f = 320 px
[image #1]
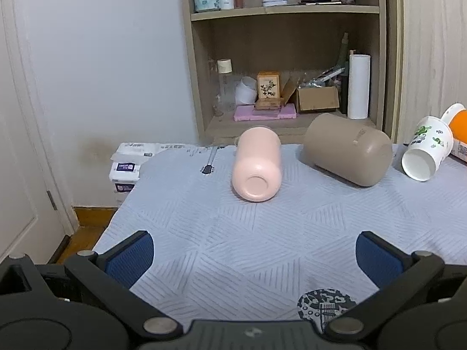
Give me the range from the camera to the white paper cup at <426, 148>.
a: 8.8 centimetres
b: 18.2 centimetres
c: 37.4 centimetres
c: 37.4 centimetres
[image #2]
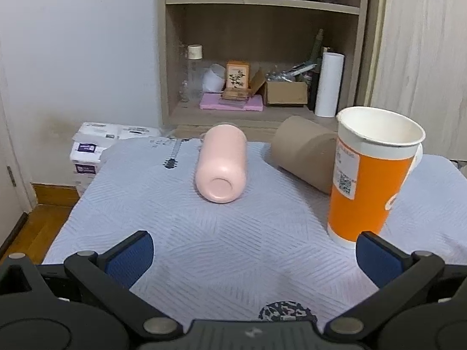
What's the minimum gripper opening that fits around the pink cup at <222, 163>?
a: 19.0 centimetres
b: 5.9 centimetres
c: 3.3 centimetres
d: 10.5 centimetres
b: 5.9 centimetres
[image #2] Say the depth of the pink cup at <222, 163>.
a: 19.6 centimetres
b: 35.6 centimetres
b: 35.6 centimetres
